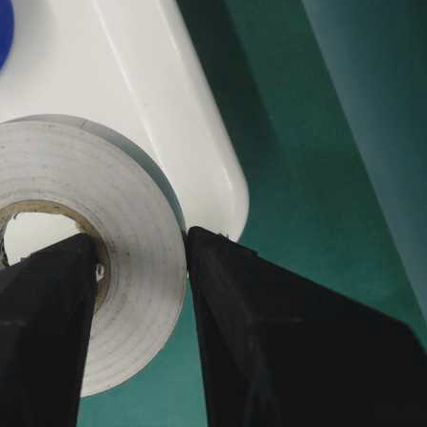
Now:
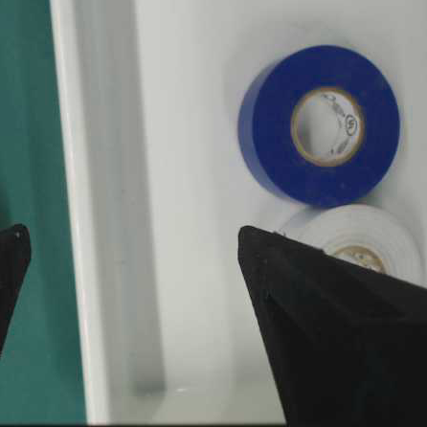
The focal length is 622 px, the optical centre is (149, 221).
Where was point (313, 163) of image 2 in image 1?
out of view
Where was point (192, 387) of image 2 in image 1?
out of view
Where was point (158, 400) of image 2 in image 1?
out of view
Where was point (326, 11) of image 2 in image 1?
out of view
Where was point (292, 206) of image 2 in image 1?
out of view
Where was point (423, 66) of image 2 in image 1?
out of view
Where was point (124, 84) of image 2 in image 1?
out of view
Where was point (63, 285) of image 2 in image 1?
out of view
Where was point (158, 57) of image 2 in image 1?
out of view
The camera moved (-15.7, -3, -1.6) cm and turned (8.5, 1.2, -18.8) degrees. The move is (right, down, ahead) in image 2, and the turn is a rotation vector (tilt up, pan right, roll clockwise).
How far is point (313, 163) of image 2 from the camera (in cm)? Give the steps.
In image 1: out of view, so can't triangulate
Estimated depth: about 28.8 cm
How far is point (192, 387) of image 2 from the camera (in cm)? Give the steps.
In image 1: out of view, so can't triangulate
Estimated depth: about 30.3 cm
